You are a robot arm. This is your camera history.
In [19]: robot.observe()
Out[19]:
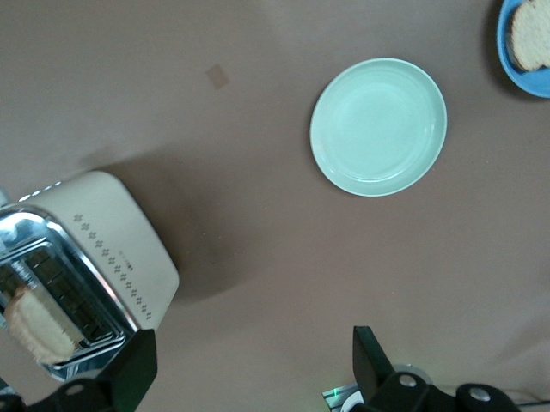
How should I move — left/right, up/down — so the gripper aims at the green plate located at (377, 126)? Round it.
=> 16 cm to the right, then 16 cm up
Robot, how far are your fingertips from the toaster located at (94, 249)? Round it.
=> 32 cm
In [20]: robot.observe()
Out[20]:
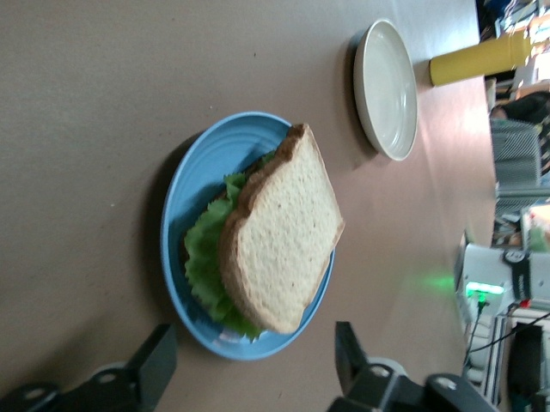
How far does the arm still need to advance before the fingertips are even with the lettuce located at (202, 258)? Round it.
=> 6 cm
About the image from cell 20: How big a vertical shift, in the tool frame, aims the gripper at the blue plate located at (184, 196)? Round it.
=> 6 cm up
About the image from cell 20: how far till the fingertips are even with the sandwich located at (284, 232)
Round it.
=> 8 cm
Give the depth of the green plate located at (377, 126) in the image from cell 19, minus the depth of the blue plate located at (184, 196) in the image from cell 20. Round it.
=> 26 cm
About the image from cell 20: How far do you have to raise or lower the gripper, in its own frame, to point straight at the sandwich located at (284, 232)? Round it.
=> 4 cm up
